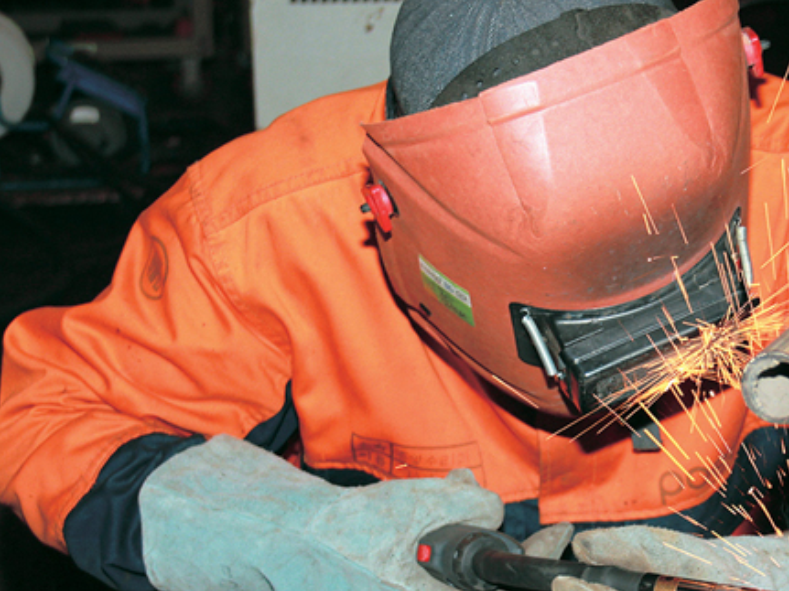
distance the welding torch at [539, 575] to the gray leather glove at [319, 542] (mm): 183
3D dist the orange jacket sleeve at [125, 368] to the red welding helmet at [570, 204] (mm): 479
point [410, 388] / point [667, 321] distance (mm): 352
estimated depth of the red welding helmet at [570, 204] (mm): 1076
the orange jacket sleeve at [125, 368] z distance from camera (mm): 1393
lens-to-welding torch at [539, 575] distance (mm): 1154
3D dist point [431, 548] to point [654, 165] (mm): 324
